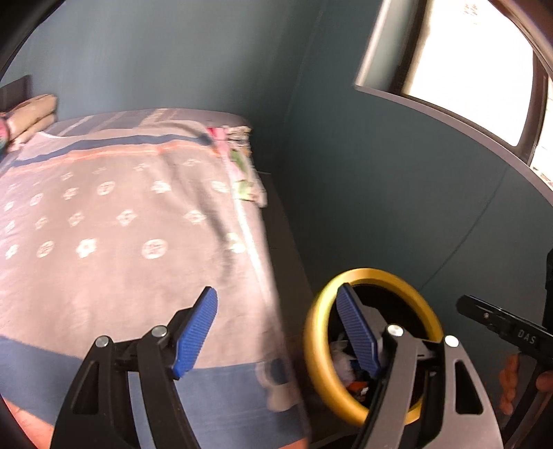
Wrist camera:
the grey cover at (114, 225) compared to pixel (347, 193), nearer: the grey cover at (114, 225)
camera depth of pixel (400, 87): 61.3 cm
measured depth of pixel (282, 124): 150.4 cm
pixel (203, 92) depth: 121.3 cm
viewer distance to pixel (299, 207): 117.5 cm
